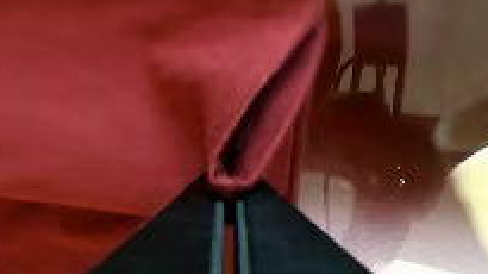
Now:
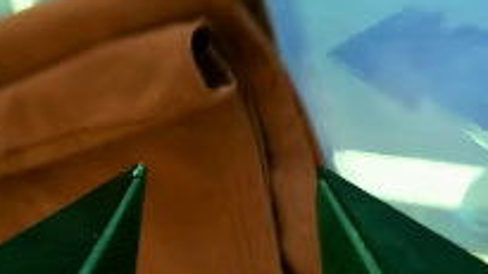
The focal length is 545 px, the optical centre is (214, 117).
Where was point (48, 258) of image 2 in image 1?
on the gripper
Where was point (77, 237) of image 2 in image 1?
on the gripper
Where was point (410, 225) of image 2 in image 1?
on the gripper
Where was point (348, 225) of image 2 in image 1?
on the gripper
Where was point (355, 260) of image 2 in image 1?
on the gripper
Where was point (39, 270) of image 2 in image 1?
on the gripper
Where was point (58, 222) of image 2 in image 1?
on the gripper
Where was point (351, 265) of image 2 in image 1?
on the gripper
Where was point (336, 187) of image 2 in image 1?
on the gripper
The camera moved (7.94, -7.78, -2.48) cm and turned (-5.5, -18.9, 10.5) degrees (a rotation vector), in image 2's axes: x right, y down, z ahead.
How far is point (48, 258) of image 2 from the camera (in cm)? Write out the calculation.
In image 1: it moves with the camera, so can't triangulate
Depth: about 10.6 cm
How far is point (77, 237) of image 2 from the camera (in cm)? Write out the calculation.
In image 1: it moves with the camera, so can't triangulate
Depth: about 11.6 cm
